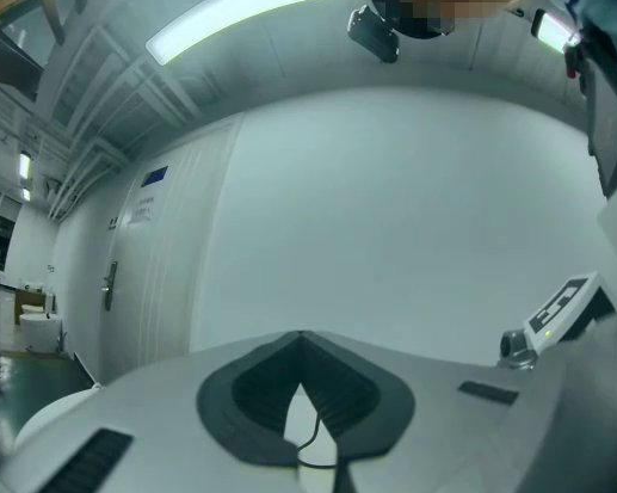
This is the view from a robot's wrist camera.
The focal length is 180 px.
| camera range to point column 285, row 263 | 561 mm |
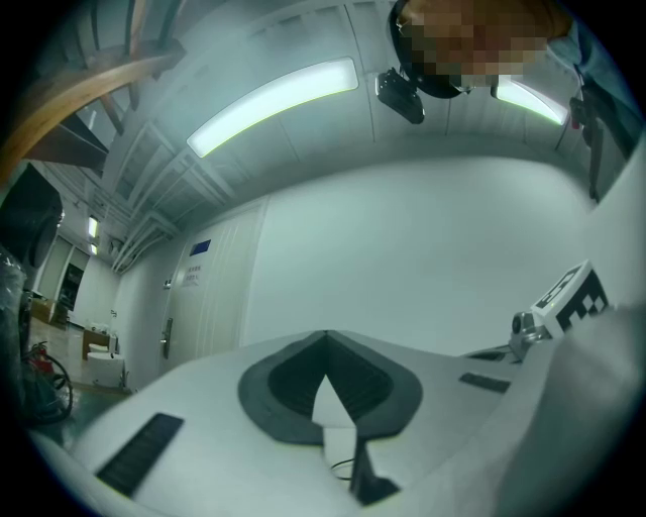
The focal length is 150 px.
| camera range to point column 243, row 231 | 946 mm |
